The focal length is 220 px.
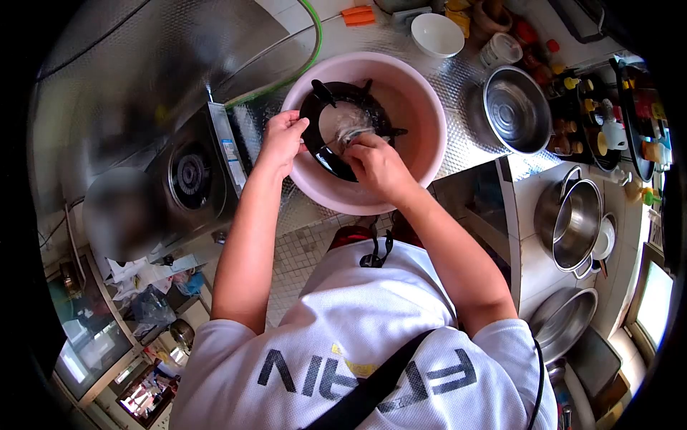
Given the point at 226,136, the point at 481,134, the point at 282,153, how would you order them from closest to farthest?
the point at 282,153 → the point at 481,134 → the point at 226,136

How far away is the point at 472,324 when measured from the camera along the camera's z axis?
0.261 metres

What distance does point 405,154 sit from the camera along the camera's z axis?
1.617 ft

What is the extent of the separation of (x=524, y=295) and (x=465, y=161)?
0.524 meters

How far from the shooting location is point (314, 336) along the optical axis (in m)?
0.209

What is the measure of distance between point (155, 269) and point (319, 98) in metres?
1.221

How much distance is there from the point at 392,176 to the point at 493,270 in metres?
0.213

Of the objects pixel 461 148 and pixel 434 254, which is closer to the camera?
pixel 434 254

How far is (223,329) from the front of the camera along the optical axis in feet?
0.797

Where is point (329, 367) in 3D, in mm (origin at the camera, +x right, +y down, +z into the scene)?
(-14, 143, 177)

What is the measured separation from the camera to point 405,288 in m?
0.289

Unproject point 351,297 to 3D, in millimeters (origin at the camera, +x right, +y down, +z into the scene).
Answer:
(10, 102, 277)

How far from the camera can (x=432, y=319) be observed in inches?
10.15

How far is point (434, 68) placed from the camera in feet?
1.389

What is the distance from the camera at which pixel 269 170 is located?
0.999 feet

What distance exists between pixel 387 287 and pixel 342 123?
0.349 meters

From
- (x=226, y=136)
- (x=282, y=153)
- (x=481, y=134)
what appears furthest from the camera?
(x=226, y=136)

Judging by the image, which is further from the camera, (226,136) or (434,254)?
(226,136)

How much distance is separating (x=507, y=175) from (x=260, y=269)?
0.631 meters

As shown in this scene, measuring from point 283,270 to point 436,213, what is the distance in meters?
1.419

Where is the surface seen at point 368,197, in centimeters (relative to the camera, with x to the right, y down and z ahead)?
(5.0, -4.6, 45.1)

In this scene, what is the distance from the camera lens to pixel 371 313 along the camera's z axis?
251 millimetres

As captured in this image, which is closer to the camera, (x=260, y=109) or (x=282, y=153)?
(x=282, y=153)
